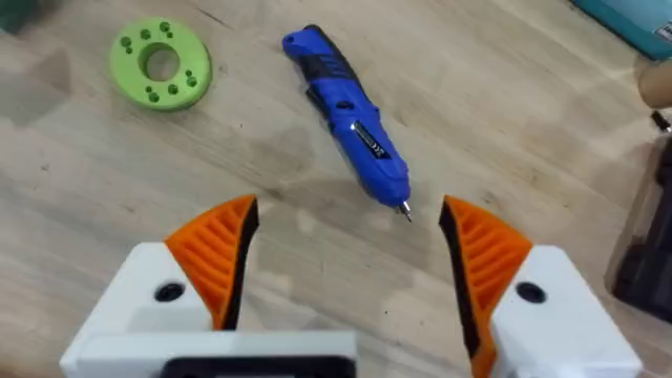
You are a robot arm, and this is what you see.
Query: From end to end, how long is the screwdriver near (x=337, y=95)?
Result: 8.9 inches
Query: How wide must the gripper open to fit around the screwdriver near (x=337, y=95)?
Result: 2.2 inches
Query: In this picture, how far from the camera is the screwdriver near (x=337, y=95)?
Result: 15.4 inches
